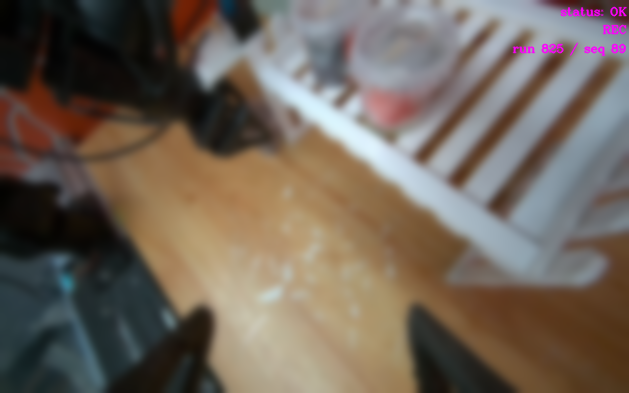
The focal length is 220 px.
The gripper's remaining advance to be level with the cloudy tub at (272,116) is 11.0 inches.
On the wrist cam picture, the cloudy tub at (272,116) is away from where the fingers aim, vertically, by 1.4 inches up.
